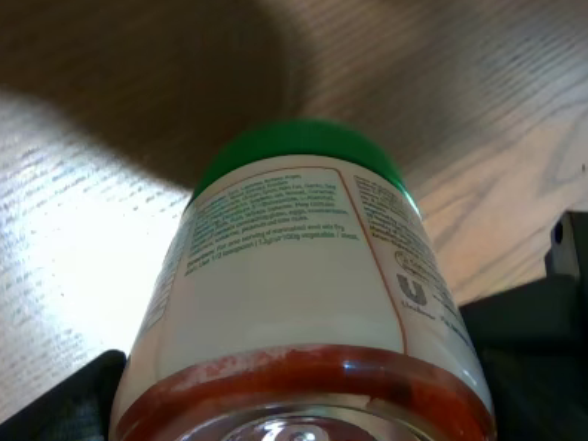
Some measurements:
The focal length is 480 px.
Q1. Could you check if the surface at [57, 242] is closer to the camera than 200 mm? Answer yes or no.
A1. yes

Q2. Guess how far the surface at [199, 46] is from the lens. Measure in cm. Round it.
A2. 16 cm

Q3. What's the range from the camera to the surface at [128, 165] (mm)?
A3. 162 mm

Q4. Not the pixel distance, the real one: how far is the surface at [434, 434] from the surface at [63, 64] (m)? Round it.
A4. 0.14 m

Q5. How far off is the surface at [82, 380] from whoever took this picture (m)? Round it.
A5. 0.08 m

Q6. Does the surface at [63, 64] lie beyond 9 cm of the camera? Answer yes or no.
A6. yes

